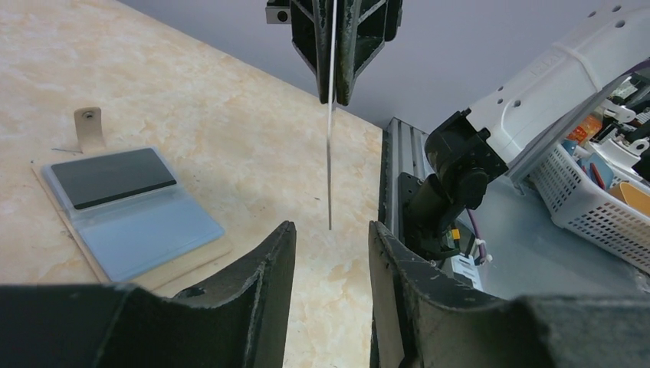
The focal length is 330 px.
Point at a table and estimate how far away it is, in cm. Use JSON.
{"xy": [231, 115], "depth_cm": 47.1}
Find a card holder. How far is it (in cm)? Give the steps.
Position in the image: (146, 231)
Opposite edges: (78, 245), (168, 167)
Apparent size = sqrt((168 - 78)^2 + (245 - 167)^2) = 119 px
Real size: about 10.3 cm
Depth = focal length * real size / apparent size = 330 * 10.3 / 119 = 28.6 cm
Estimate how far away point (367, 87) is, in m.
0.692
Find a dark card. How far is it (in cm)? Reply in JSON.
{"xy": [114, 179], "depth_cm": 29.6}
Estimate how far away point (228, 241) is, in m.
0.311
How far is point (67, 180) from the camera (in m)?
0.275
